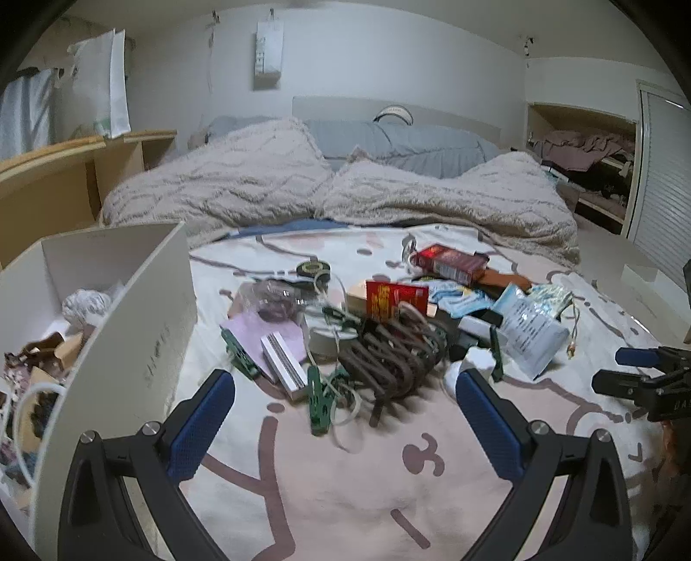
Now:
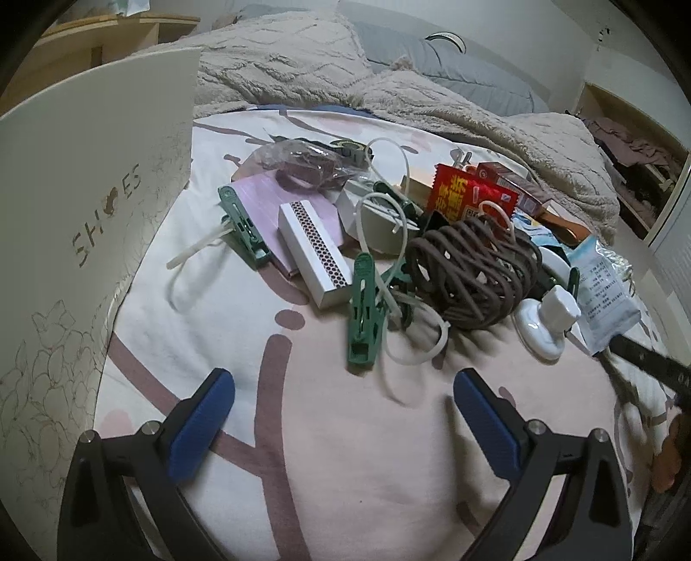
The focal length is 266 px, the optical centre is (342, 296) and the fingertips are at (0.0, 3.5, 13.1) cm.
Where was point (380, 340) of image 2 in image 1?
[330, 414]
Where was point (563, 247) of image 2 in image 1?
[490, 304]
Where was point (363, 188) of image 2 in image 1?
[317, 311]
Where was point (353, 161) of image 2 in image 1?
[312, 287]
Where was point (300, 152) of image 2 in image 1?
[267, 300]
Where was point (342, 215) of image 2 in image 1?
[304, 335]
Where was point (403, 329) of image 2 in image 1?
[348, 405]
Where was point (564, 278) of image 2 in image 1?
[484, 335]
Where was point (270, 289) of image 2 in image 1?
[262, 391]
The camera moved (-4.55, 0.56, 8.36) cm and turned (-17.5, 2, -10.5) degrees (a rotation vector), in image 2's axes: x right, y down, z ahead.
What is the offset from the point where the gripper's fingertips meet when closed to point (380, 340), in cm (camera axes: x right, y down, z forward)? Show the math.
Match in image 1: (330, 414)
Lens distortion: small
With the camera's turn undone = (330, 414) rotated by (17.5, -2, 10.5) degrees = (309, 322)
Shift in x = 309 - 380 = -71 px
Pixels from centre = 309 - 342 = -33 px
Depth = (focal length · move right - pixels from centre · move ahead) / shift = (266 · (-4.55) - (-33) · 8.36) / (-71) = (-1210.3 - (-275.88)) / (-71) = -934.42 / (-71) = 13.2 cm
Right of the camera = (x - centre x) · depth / focal length = (380 - 342) · 13.2 / 266 = 1.9 cm
Down from the camera = (y - centre y) · depth / focal length = (340 - 296) · 13.2 / 266 = 2.2 cm
From the fingertips = (right, down, depth) - fingertips = (1.9, 2.2, 13.2) - (0.0, 3.5, 13.1) = (1.9, -1.3, 0.1) cm
Between the fingers? maybe
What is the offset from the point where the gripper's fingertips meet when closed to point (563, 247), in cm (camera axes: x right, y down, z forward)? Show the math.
Match in image 1: (490, 304)
Lens distortion: too large to triangulate
Estimated depth ≈ 19.9 cm
Right of the camera ≈ 22.7 cm
Down from the camera ≈ -5.0 cm
From the fingertips = (right, down, depth) - fingertips = (22.7, -5.0, 19.9) - (0.0, 3.5, 13.1) = (22.7, -8.5, 6.8) cm
Between the fingers? no
